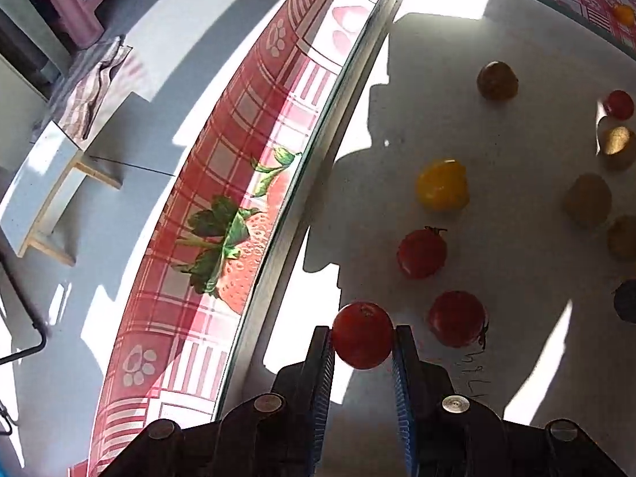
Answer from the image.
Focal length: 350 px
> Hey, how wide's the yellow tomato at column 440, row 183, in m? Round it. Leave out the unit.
0.02
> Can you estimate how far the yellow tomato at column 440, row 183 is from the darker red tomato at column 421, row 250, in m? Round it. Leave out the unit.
0.03
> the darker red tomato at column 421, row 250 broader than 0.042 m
no
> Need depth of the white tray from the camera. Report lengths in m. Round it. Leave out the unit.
0.17
